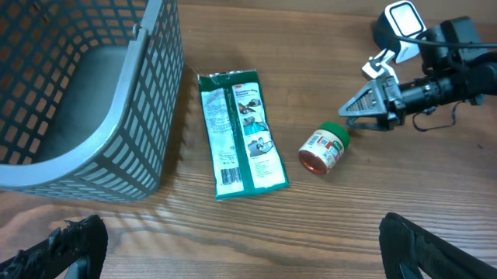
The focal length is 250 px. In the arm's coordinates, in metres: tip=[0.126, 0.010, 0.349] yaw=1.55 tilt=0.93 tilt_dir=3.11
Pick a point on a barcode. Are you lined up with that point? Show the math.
Barcode: pixel (230, 173)
Where the gripper would land if lowered straight down: (242, 259)
Gap right in the image ≈ -0.026 m
Gap up in the image ≈ 0.144 m
Image right, in the arm's axes = (cos(yaw), sin(yaw)) = (cos(1.55), sin(1.55)) = (0.021, 1.000)
Image up, in the arm's axes = (-sin(yaw), cos(yaw)) = (-1.000, 0.021)
Move = gap right × image right + gap up × image up = -0.026 × (0.021, 1.000) + 0.144 × (-1.000, 0.021) = (-0.145, -0.023) m
New position = tip + move = (0.126, 0.010) + (-0.145, -0.023) = (-0.019, -0.013) m
Length of the move = √((-0.145)² + (-0.023)²) = 0.147 m
Lined up (within 0.02 m)? 0.147 ≥ 0.02, so no
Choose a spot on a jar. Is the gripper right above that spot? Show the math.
Jar: pixel (323, 148)
Where the gripper would land if lowered straight down: (242, 259)
Gap right in the image ≈ 0.138 m
Gap up in the image ≈ 0.177 m
Image right, in the arm's axes = (cos(yaw), sin(yaw)) = (cos(1.55), sin(1.55)) = (0.021, 1.000)
Image up, in the arm's axes = (-sin(yaw), cos(yaw)) = (-1.000, 0.021)
Move = gap right × image right + gap up × image up = 0.138 × (0.021, 1.000) + 0.177 × (-1.000, 0.021) = (-0.174, 0.142) m
New position = tip + move = (0.126, 0.010) + (-0.174, 0.142) = (-0.048, 0.152) m
Length of the move = √((-0.174)² + 0.142²) = 0.225 m
Lined up (within 0.02 m)? 0.225 ≥ 0.02, so no
